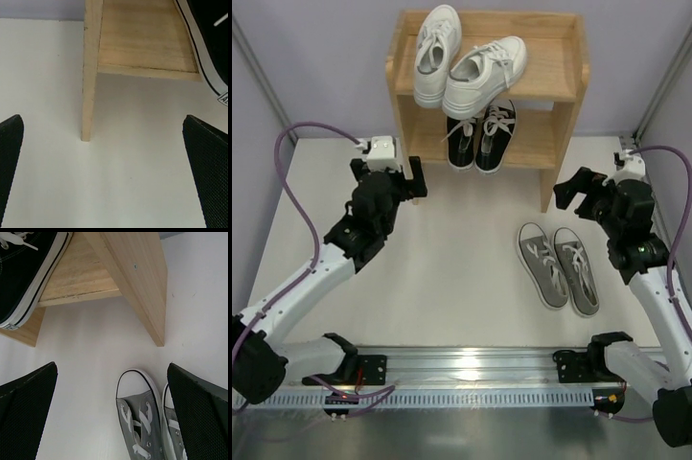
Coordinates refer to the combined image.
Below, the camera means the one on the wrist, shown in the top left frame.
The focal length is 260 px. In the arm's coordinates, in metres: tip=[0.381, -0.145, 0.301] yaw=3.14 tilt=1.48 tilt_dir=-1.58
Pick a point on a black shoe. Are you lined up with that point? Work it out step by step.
Black shoe: pixel (227, 24)
Where the gripper would land if it went straight down: (85, 214)
Gap right in the picture ≈ 0.116 m
Gap up in the picture ≈ 0.117 m
Picture right, in the arm's axes = (cos(yaw), sin(yaw)) = (cos(3.14), sin(3.14)) = (-1.000, 0.002)
Picture up, in the arm's axes = (-sin(yaw), cos(yaw)) = (-0.002, -1.000)
Move = gap right * picture right + gap up * picture up = 0.116 * (-1.000, 0.002) + 0.117 * (-0.002, -1.000) = (-0.116, -0.117) m
New position = tip + move = (0.381, -0.145) + (-0.116, -0.117) = (0.265, -0.262) m
Distance to move = sqrt((-0.116)^2 + (-0.117)^2) = 0.165 m
Lined up (within 0.02 m)? 0.165 >= 0.02, so no
